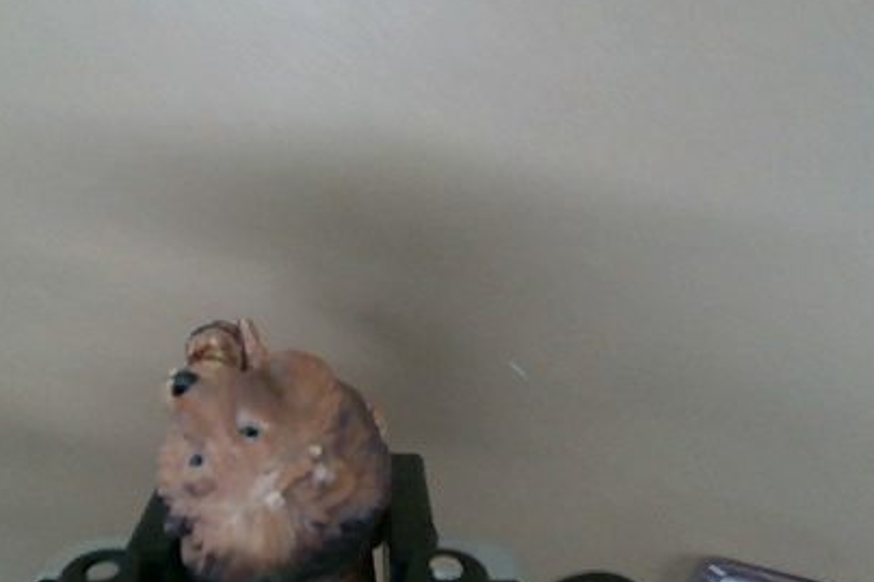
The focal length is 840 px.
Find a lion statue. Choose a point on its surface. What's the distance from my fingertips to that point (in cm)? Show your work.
Where the fingertips would meet: pixel (293, 503), depth ≈ 16.4 cm
Lion statue: pixel (271, 468), depth ≈ 11.2 cm
Ahead = object depth − fingertip depth = 11.2 − 16.4 = -5.2 cm
Right of the fingertips ≈ 0.0 cm
Down from the fingertips ≈ -2.5 cm
Total distance = √(ahead² + right² + down²) = √((-5.2)² + 0.0² + (-2.5)²) = 5.8 cm
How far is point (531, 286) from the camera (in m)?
0.279
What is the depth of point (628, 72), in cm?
26.8
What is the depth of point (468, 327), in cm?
28.2
